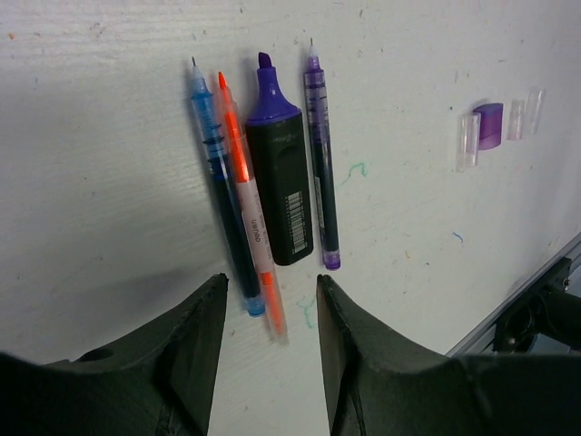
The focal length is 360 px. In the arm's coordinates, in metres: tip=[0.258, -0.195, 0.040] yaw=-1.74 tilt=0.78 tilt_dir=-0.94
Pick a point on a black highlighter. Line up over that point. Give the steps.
Black highlighter: pixel (275, 135)
Spot straight below the gripper: (245, 257)
Offset right in the picture ≈ 0.012 m
Offset up in the picture ≈ 0.057 m
Picture right, in the arm's axes = (cos(yaw), sin(yaw)) = (cos(-1.74), sin(-1.74)) = (-0.168, -0.986)
Picture up, in the arm's axes = (-sin(yaw), cos(yaw)) = (0.986, -0.168)
Move = offset right * picture right + offset up * picture up = 0.012 * (-0.168, -0.986) + 0.057 * (0.986, -0.168) = (0.054, -0.021) m
Target = tip + move = (0.258, -0.195) + (0.054, -0.021) = (0.312, -0.216) m
Length of the move = sqrt(0.054^2 + (-0.021)^2) = 0.058 m
Lined up before moving (within 0.02 m)? 0.058 >= 0.02, so no
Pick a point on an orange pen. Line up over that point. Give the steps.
Orange pen: pixel (241, 163)
Spot straight below the gripper: (245, 257)
Offset right in the picture ≈ -0.002 m
Offset up in the picture ≈ 0.045 m
Picture right, in the arm's axes = (cos(yaw), sin(yaw)) = (cos(-1.74), sin(-1.74)) = (-0.168, -0.986)
Picture up, in the arm's axes = (-sin(yaw), cos(yaw)) = (0.986, -0.168)
Move = offset right * picture right + offset up * picture up = -0.002 * (-0.168, -0.986) + 0.045 * (0.986, -0.168) = (0.045, -0.006) m
Target = tip + move = (0.258, -0.195) + (0.045, -0.006) = (0.303, -0.201) m
Length of the move = sqrt(0.045^2 + (-0.006)^2) = 0.045 m
Lined up before moving (within 0.02 m)? 0.045 >= 0.02, so no
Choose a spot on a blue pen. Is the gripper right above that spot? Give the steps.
Blue pen: pixel (202, 99)
Spot straight below the gripper: (245, 257)
Offset right in the picture ≈ -0.017 m
Offset up in the picture ≈ 0.071 m
Picture right, in the arm's axes = (cos(yaw), sin(yaw)) = (cos(-1.74), sin(-1.74)) = (-0.168, -0.986)
Picture up, in the arm's axes = (-sin(yaw), cos(yaw)) = (0.986, -0.168)
Move = offset right * picture right + offset up * picture up = -0.017 * (-0.168, -0.986) + 0.071 * (0.986, -0.168) = (0.073, 0.005) m
Target = tip + move = (0.258, -0.195) + (0.073, 0.005) = (0.331, -0.190) m
Length of the move = sqrt(0.073^2 + 0.005^2) = 0.073 m
Lined up (within 0.02 m)? 0.073 >= 0.02, so no
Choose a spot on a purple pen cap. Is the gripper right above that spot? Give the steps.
Purple pen cap: pixel (491, 113)
Spot straight below the gripper: (245, 257)
Offset right in the picture ≈ 0.209 m
Offset up in the picture ≈ 0.067 m
Picture right, in the arm's axes = (cos(yaw), sin(yaw)) = (cos(-1.74), sin(-1.74)) = (-0.168, -0.986)
Picture up, in the arm's axes = (-sin(yaw), cos(yaw)) = (0.986, -0.168)
Move = offset right * picture right + offset up * picture up = 0.209 * (-0.168, -0.986) + 0.067 * (0.986, -0.168) = (0.031, -0.217) m
Target = tip + move = (0.258, -0.195) + (0.031, -0.217) = (0.289, -0.412) m
Length of the move = sqrt(0.031^2 + (-0.217)^2) = 0.219 m
Lined up (within 0.02 m)? 0.219 >= 0.02, so no
